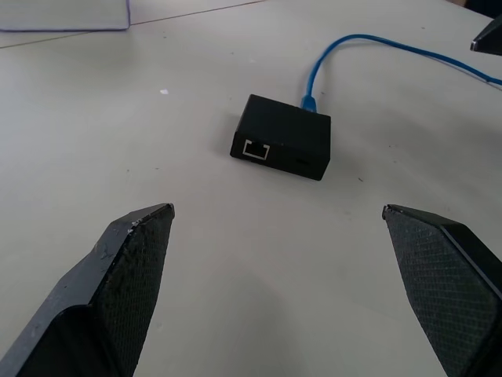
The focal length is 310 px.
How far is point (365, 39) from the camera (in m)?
0.345
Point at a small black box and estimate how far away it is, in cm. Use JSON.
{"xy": [281, 137], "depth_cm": 17.4}
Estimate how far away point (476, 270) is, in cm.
6.1
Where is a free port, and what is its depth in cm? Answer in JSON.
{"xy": [255, 149], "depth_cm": 17.5}
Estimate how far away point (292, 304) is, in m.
0.122
